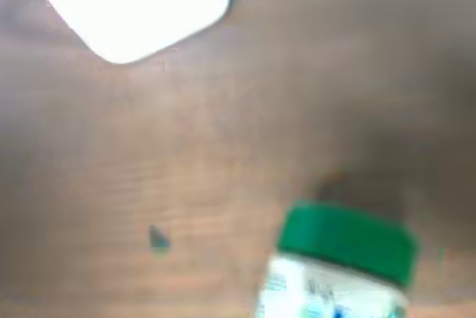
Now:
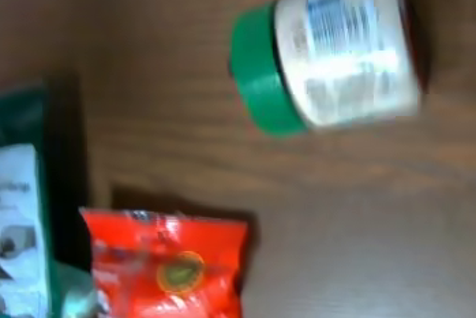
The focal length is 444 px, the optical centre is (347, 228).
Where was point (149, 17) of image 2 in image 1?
[56, 192]
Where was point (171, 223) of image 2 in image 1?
out of view
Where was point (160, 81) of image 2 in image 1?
[65, 258]
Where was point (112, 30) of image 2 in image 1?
[10, 208]
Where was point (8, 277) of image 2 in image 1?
out of view
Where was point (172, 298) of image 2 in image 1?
out of view
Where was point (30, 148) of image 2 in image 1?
out of view
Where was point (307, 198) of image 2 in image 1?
out of view
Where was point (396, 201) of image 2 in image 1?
out of view
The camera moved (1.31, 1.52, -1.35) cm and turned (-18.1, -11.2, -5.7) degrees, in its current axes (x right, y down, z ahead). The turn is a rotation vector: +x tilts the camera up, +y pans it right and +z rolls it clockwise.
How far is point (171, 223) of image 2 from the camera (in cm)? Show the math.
Match in image 1: out of view, so can't triangulate
Depth ≈ 27.7 cm
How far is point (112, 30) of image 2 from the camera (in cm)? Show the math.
Match in image 1: (10, 208)
Lens distortion: too large to triangulate
Depth ≈ 29.4 cm
